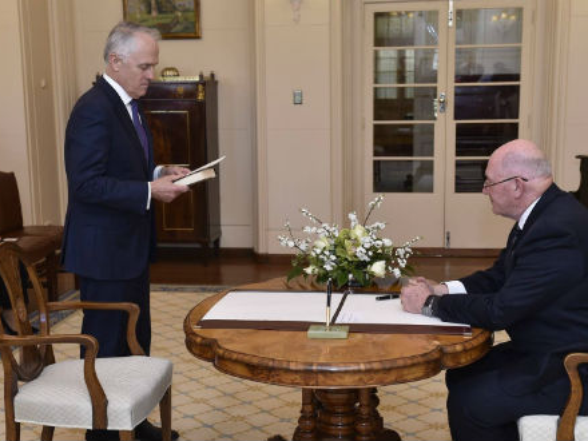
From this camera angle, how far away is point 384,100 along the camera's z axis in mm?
8311

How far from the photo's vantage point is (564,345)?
283 centimetres

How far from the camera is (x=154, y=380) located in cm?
323

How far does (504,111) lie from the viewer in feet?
26.8

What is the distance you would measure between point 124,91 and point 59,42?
5115 mm

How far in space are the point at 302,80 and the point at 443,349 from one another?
18.0 ft

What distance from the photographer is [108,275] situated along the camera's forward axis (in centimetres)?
345

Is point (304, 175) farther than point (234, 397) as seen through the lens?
Yes

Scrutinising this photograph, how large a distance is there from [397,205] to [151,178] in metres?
5.02

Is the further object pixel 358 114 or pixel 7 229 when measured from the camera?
pixel 358 114

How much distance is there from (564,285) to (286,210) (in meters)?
5.46

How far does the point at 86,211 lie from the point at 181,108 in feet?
14.9

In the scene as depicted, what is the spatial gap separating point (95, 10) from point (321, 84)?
247cm

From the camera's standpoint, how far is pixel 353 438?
10.7 ft

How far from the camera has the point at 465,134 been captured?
8228 mm

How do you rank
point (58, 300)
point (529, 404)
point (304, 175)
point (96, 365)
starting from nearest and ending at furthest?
point (529, 404)
point (96, 365)
point (58, 300)
point (304, 175)

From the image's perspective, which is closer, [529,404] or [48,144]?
[529,404]

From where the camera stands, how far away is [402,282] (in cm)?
369

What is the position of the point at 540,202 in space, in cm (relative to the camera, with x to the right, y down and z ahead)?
(87, -6, 298)

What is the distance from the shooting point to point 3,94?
7.74 meters

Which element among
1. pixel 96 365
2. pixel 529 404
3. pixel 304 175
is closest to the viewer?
pixel 529 404

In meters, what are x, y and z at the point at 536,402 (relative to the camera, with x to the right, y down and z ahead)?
(0.80, 0.61, 2.79)

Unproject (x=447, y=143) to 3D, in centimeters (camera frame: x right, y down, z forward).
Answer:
(150, -76, 824)
